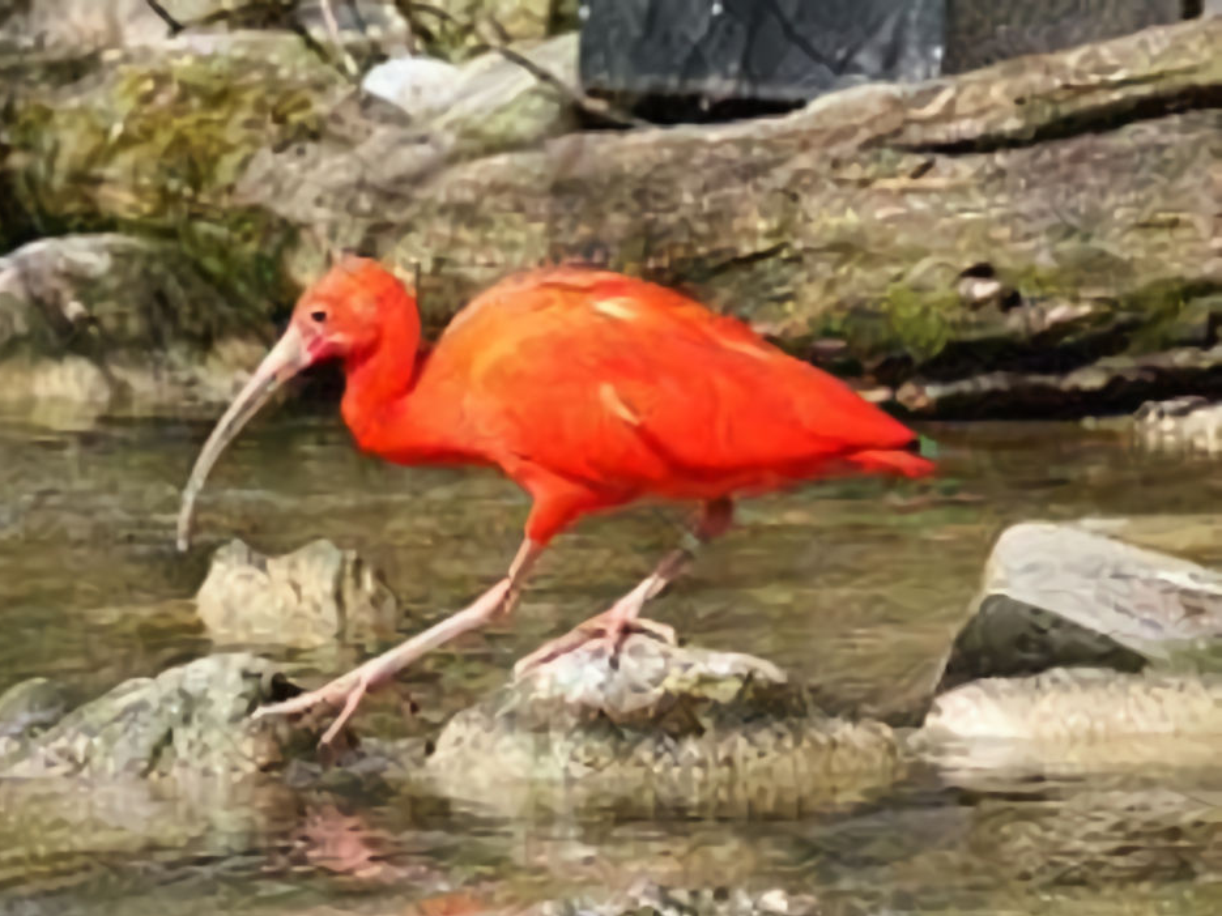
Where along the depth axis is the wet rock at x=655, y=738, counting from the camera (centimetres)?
136.8cm

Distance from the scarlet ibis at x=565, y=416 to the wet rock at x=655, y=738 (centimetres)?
19.7cm

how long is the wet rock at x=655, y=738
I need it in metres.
0.267m

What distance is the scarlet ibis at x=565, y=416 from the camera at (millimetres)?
1373mm

